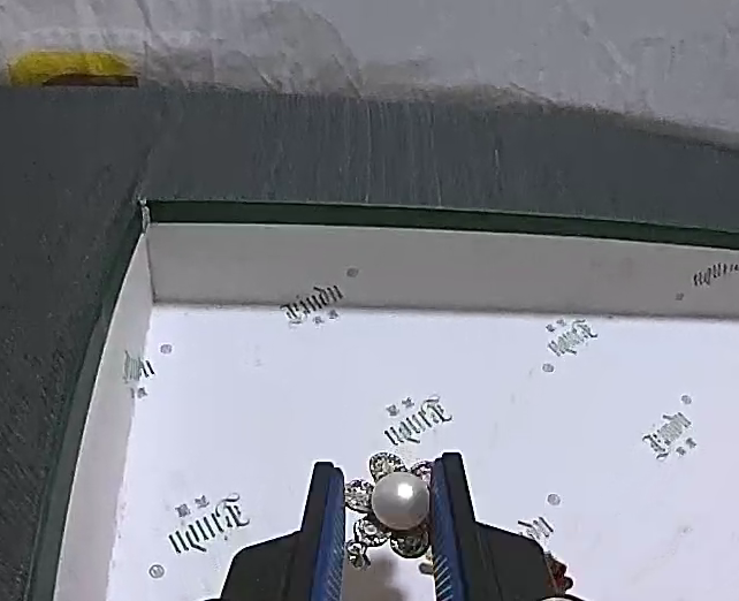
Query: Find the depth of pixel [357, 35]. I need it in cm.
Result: 35.8 centimeters
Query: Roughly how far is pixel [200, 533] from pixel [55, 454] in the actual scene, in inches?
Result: 1.6 inches
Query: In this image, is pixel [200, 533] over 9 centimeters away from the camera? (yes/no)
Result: Yes
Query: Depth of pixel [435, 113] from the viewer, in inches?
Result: 14.0 inches
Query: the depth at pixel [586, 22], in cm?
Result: 35.8 centimeters
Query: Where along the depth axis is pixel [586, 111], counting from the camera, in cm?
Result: 37.6 centimeters
